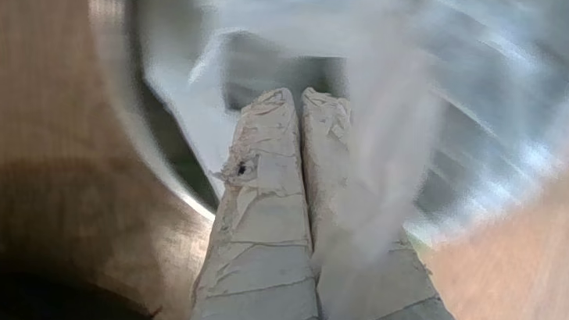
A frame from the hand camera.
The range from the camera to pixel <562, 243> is 66.6 centimeters.
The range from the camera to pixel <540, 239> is 65.9 centimeters.
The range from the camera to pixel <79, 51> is 47.0 centimeters.
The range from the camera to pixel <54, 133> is 50.1 centimeters.
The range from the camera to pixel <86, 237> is 56.5 centimeters.
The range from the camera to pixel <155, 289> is 61.3 centimeters.
